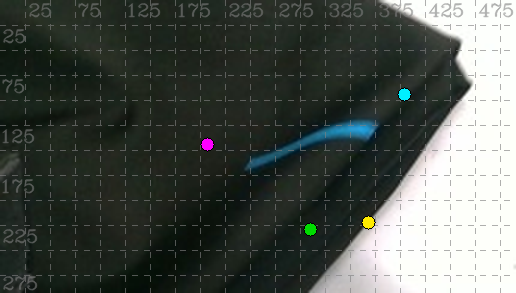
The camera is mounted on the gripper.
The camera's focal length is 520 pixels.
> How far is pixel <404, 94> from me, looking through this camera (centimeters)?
15.6 centimeters or so.
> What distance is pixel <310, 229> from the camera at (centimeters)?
Estimated at 14.1 centimeters.
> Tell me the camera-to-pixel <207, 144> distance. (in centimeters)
Pixel <207, 144> sits about 14.9 centimeters away.
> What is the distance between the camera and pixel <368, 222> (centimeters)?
Looks like 14.9 centimeters.
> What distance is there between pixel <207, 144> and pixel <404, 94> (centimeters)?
I'd say 6.0 centimeters.
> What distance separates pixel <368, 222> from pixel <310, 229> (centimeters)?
Somewhere around 1.9 centimeters.
